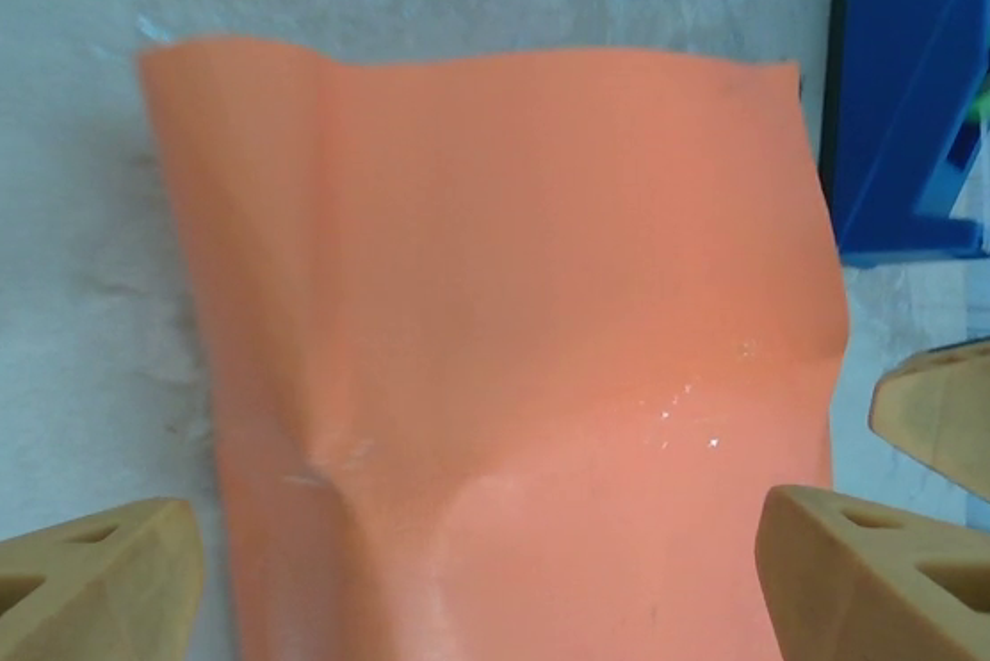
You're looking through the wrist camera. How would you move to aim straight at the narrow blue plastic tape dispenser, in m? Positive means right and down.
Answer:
(0.210, -0.002)
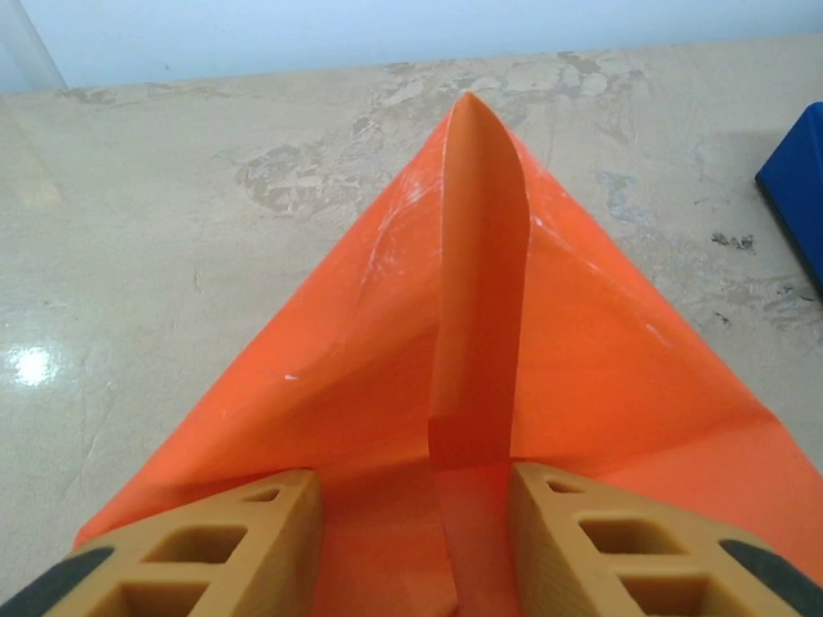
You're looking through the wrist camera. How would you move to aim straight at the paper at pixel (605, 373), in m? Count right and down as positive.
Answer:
(0.034, -0.022)
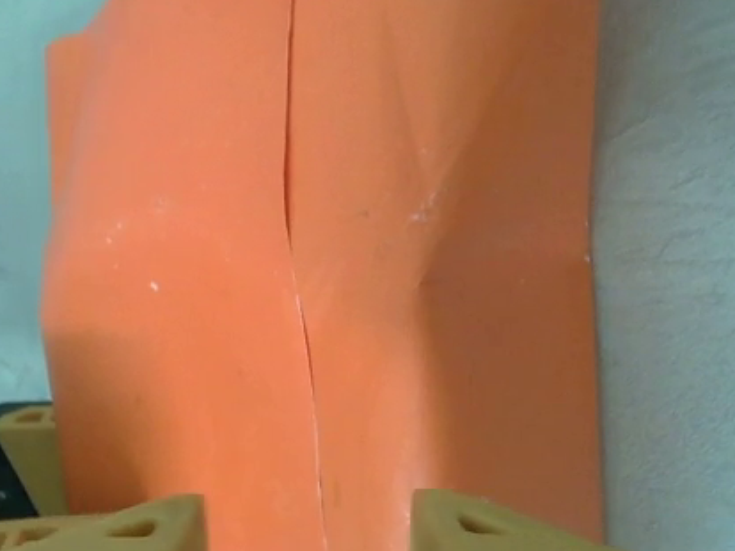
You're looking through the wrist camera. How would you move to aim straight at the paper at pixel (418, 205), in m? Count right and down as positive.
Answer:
(0.020, -0.024)
